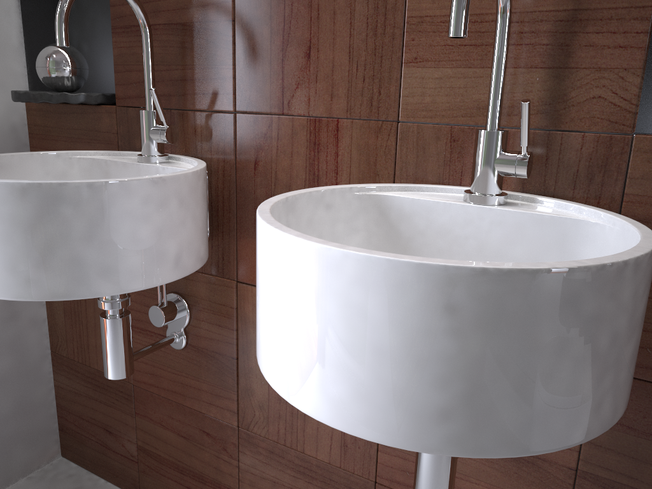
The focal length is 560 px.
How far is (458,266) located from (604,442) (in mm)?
532

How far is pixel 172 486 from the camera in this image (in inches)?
52.2

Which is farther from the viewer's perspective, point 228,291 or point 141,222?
point 228,291

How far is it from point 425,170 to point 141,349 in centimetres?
66

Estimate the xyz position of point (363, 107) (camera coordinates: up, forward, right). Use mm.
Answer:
(212, 877, 59)

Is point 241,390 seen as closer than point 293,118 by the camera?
No

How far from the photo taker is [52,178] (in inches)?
43.1

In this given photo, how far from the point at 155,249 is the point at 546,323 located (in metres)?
0.58

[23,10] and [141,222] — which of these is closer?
[141,222]

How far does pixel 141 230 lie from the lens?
0.81m

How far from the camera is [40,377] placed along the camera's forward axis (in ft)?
4.81

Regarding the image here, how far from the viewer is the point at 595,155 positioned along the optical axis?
724 mm

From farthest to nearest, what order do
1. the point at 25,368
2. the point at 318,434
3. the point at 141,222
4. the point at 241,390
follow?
the point at 25,368, the point at 241,390, the point at 318,434, the point at 141,222

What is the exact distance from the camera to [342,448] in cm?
104

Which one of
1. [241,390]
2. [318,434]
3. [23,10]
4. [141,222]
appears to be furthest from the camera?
[23,10]

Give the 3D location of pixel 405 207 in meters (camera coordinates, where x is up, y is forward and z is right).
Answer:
(0.05, 0.79, 0.11)

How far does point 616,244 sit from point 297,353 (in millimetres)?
378

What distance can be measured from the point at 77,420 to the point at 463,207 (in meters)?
1.22

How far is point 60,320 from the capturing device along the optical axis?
143cm

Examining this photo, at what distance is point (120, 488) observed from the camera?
144cm

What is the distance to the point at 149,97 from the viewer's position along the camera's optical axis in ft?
3.39

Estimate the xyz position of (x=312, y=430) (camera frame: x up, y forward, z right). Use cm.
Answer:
(-35, 107, -2)

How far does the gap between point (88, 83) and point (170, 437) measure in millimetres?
861
